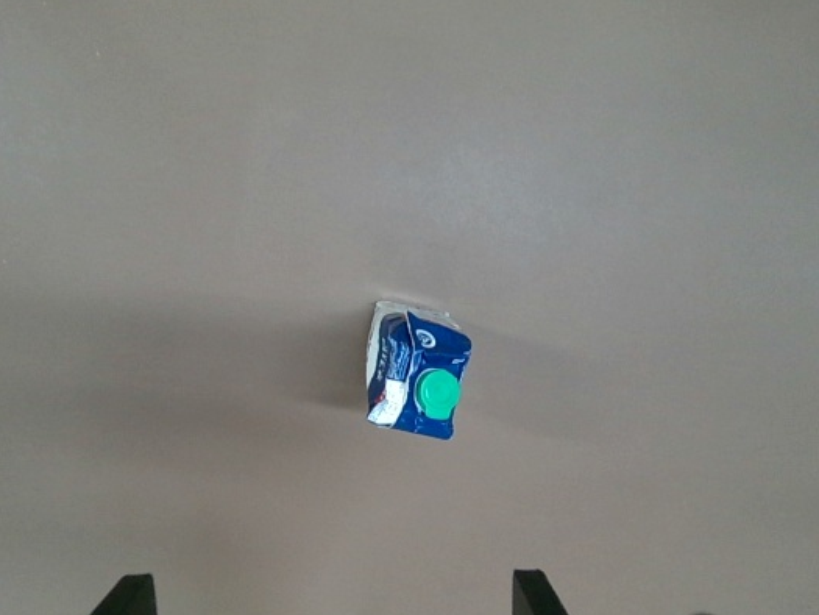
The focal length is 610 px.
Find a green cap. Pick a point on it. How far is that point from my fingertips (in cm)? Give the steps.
Where the fingertips would meet: at (335, 581), depth ≈ 16.4 cm
Green cap: at (439, 391), depth ≈ 43.3 cm
Forward = object depth - fingertip depth = 43.3 - 16.4 = 26.9 cm
Right of the fingertips ≈ 5.7 cm
Down from the fingertips ≈ -3.9 cm
Straight-line distance = √(forward² + right² + down²) = √(26.9² + 5.7² + (-3.9)²) = 27.8 cm
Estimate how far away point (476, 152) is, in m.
0.59
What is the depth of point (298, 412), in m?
0.64
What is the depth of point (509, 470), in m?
0.65
